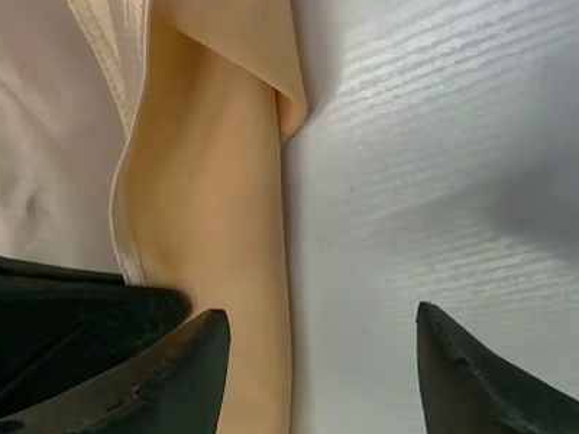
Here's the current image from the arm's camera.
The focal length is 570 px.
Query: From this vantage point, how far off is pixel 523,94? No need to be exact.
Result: about 6 inches
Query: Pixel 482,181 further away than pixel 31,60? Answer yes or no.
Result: no
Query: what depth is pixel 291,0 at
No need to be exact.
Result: about 7 inches
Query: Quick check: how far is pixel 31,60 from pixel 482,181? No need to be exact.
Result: about 8 inches
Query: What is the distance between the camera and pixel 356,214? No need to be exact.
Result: about 7 inches
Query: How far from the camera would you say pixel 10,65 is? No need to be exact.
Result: about 10 inches
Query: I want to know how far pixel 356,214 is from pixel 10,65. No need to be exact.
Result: about 7 inches
